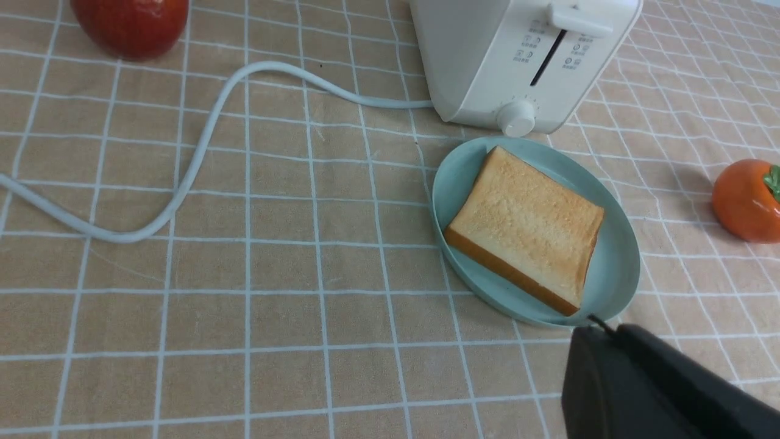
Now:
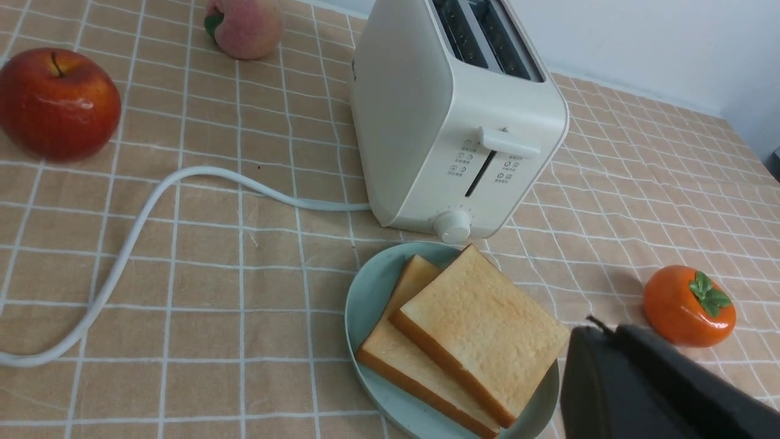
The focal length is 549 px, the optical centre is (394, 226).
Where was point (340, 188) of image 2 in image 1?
[401, 86]
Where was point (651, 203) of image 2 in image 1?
[724, 102]
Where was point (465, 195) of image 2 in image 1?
[531, 84]
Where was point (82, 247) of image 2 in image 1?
[163, 138]
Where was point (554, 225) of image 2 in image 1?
[620, 123]
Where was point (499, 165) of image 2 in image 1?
[568, 49]
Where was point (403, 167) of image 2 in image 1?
[467, 56]
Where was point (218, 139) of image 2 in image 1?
[280, 38]
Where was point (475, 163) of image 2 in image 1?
[542, 47]
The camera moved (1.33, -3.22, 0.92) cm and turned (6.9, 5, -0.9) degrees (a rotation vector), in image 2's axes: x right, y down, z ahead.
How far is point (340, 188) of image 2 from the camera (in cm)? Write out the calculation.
Same point in image 1: (401, 86)
Lens distortion: small
With the camera's turn undone = (401, 86) rotated by (-6.9, -5, 0.9) degrees = (355, 154)
Parallax in y = 154 - 188 = -34 px
Pixels from centre = 154 - 226 = -72 px
Depth = (focal length * move down - pixels from centre * move ahead) / parallax = (549 * (-3.22) - (-72) * 0.92) / (-34) = (-1767.78 - (-66.24)) / (-34) = -1701.54 / (-34) = 50.0 cm
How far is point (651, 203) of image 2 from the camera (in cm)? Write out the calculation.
Same point in image 1: (724, 102)
Lens distortion: small
With the camera's turn undone = (724, 102) rotated by (-6.9, -5, 0.9) degrees = (658, 179)
Parallax in y = 179 - 203 = -24 px
Pixels from centre = 179 - 226 = -47 px
Depth = (focal length * move down - pixels from centre * move ahead) / parallax = (549 * (-3.22) - (-47) * 0.92) / (-24) = (-1767.78 - (-43.24)) / (-24) = -1724.54 / (-24) = 71.9 cm
